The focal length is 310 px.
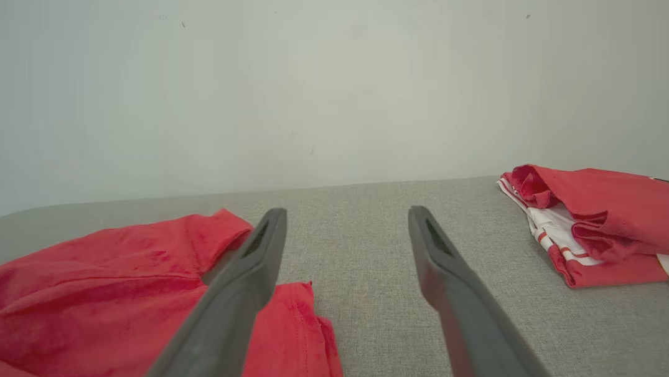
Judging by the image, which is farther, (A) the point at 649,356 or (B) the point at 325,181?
(B) the point at 325,181

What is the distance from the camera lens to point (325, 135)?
603 mm

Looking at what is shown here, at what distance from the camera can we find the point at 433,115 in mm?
560

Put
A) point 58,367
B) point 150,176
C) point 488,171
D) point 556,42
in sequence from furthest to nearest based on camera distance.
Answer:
point 150,176 > point 488,171 > point 556,42 > point 58,367

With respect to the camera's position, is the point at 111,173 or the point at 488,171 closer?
the point at 488,171

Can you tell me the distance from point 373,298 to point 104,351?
0.186m

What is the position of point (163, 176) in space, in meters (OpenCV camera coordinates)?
(-0.370, -0.025, 0.686)

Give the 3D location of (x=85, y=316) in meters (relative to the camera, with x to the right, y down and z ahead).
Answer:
(-0.169, 0.087, 0.208)

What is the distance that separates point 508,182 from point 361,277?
0.815 ft

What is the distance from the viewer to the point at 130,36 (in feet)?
1.885

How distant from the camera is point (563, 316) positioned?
7.70 inches

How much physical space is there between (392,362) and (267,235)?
0.143m

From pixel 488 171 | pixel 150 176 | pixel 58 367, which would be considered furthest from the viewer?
pixel 150 176

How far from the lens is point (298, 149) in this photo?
62.0cm

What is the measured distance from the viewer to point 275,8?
526mm

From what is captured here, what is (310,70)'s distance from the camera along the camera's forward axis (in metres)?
0.557

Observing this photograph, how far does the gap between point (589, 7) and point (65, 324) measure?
0.747m

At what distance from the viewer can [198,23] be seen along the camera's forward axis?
0.551 meters

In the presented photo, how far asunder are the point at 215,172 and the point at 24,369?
50.4 centimetres

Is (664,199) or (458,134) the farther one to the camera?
(458,134)

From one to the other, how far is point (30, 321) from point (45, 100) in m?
0.651

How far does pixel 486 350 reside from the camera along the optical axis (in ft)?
0.193

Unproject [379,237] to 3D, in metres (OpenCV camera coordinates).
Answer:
(0.046, 0.049, 0.304)
